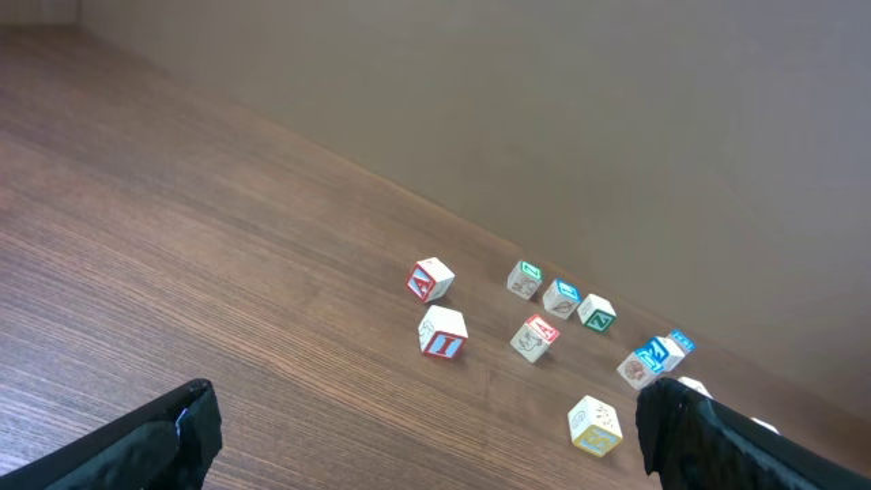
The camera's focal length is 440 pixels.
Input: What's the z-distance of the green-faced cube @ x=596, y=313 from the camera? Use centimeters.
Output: Roughly 52.5 cm.
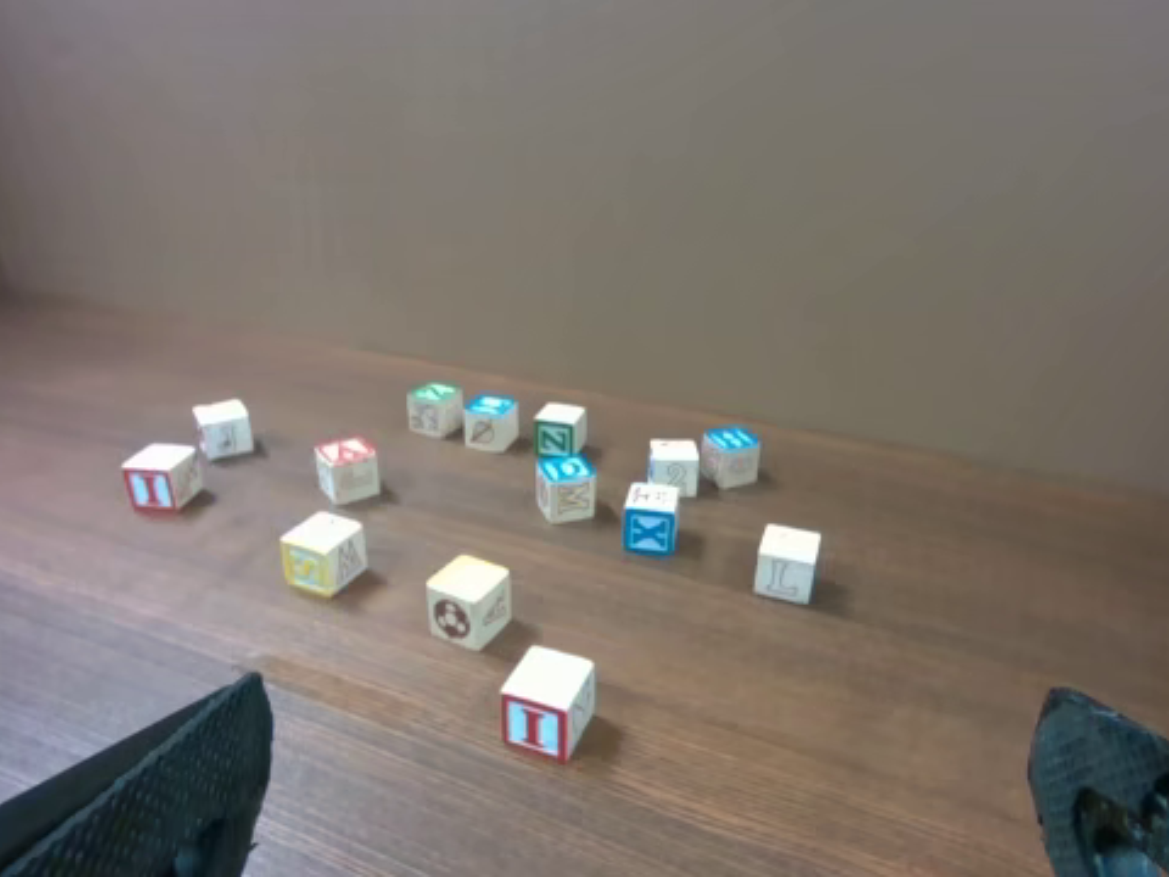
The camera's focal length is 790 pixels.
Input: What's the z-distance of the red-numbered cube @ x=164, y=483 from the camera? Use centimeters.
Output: Roughly 47.2 cm.
